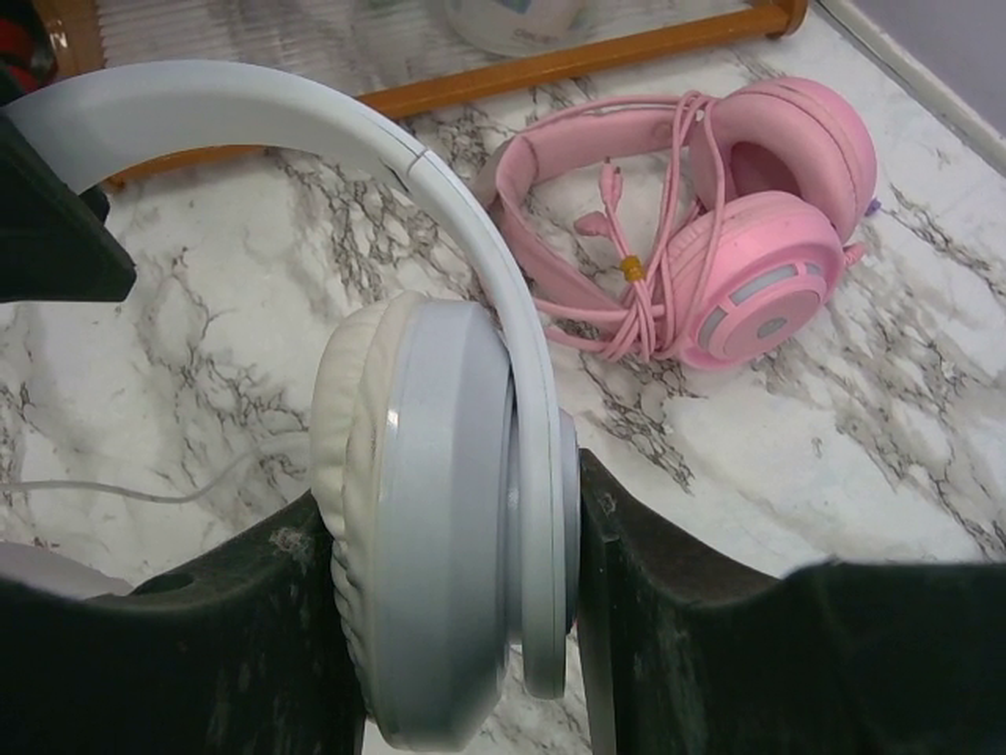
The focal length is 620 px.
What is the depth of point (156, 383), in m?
0.357
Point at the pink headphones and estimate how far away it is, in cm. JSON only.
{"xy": [739, 274], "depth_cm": 28.8}
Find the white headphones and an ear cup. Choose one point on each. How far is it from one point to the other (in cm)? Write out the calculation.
White headphones: at (445, 475), depth ~ 9.4 cm
Ear cup: at (788, 134), depth ~ 30.9 cm
Offset across the image ~ 20.6 cm
Depth offset = 30.9 - 9.4 = 21.5 cm
Distance = sqrt(offset across the image**2 + depth offset**2) = sqrt(20.6**2 + 21.5**2) = 29.8 cm
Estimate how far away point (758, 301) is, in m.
0.294
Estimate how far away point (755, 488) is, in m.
0.349
